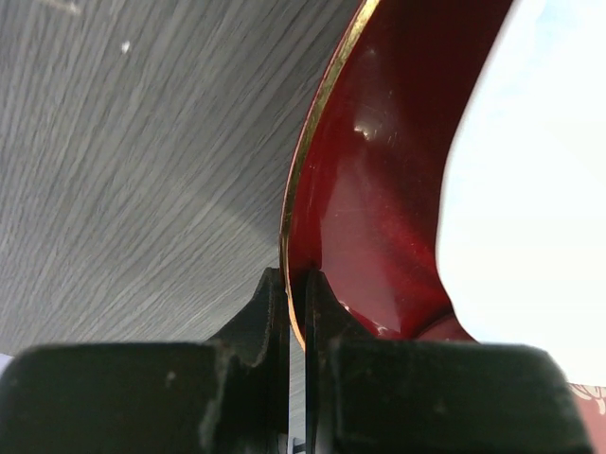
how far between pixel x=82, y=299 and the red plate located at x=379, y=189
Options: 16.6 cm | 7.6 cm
16.6 cm
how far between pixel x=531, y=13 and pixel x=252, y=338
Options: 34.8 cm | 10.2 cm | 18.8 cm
10.2 cm
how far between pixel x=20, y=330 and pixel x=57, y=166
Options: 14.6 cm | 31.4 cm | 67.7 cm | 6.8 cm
14.6 cm
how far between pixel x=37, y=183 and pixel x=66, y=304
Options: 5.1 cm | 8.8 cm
8.8 cm
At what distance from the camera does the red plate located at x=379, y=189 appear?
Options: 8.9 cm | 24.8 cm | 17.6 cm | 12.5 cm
12.5 cm
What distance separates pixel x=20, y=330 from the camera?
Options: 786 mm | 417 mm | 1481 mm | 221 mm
221 mm
